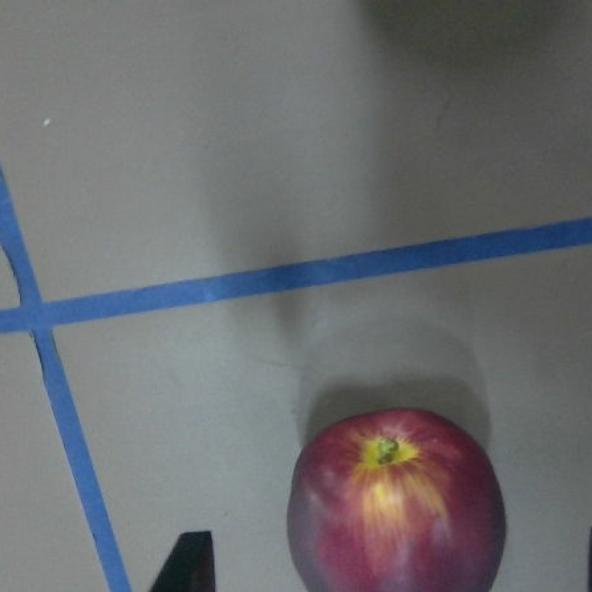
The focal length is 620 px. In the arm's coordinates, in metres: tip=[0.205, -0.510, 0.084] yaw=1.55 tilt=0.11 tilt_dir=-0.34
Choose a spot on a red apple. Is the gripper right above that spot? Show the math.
Red apple: at (397, 518)
Where the gripper would land: (391, 450)
Error right in the image ≈ 0.001 m
Error up in the image ≈ -0.017 m
Image right, in the arm's axes = (cos(yaw), sin(yaw)) = (cos(1.55), sin(1.55)) = (0.021, 1.000)
Image up, in the arm's axes = (-sin(yaw), cos(yaw)) = (-1.000, 0.021)
Move = error right × image right + error up × image up = 0.001 × (0.021, 1.000) + (-0.017) × (-1.000, 0.021) = (0.017, 0.001) m
Goal = tip + move = (0.205, -0.510) + (0.017, 0.001) = (0.222, -0.509) m
Length of the move = √(0.017² + 0.001²) = 0.017 m
Lined up (within 0.02 m)? 0.017 < 0.02, so yes
